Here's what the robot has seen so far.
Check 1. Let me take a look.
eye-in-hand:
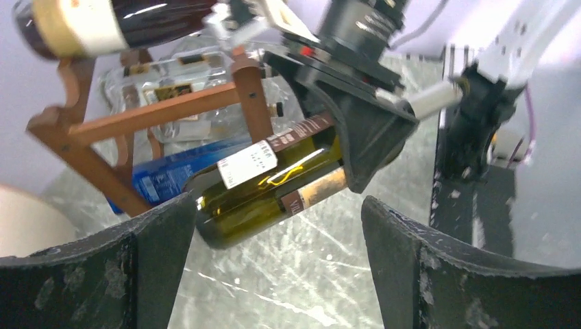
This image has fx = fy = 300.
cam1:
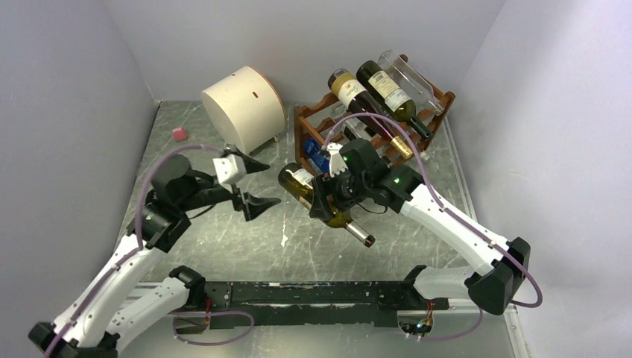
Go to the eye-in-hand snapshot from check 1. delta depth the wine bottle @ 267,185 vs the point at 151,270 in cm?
13.8
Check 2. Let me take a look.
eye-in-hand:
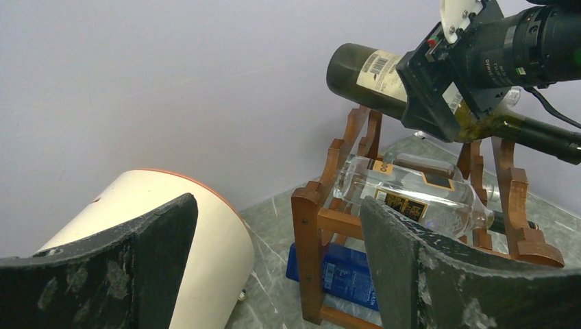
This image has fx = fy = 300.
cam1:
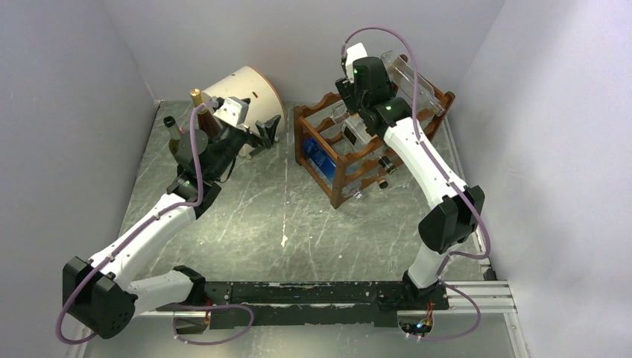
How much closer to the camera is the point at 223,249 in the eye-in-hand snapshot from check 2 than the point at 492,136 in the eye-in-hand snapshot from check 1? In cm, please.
11.4
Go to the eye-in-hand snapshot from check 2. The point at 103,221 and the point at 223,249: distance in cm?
13.6
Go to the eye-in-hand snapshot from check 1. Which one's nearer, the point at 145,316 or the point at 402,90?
point at 145,316
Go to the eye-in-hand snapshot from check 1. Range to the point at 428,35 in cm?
70.2
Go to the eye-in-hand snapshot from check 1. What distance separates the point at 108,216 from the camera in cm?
53.0
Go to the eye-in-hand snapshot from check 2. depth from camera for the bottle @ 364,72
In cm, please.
36.7
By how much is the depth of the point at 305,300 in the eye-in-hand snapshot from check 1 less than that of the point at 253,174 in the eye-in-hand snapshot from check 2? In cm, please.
24.2
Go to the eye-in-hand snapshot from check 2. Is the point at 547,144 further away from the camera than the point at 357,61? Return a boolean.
False
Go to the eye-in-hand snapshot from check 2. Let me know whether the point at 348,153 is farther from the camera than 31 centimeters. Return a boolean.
True
